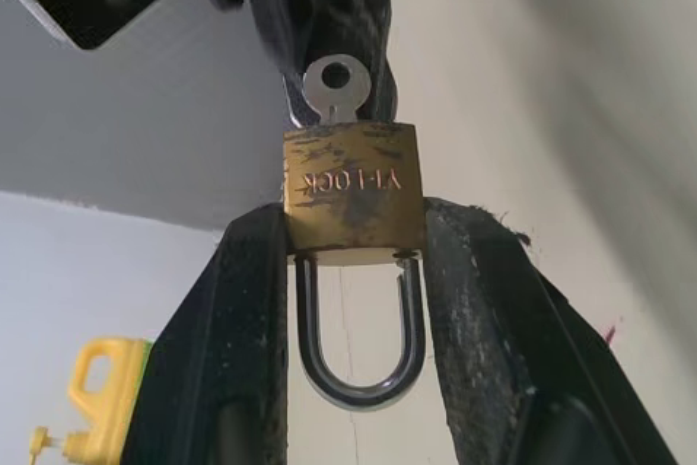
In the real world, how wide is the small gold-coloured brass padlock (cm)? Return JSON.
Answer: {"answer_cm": 2.3}
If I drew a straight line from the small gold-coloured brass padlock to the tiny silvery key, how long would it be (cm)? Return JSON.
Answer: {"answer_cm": 2.6}
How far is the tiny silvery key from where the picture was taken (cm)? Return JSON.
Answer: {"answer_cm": 11.5}
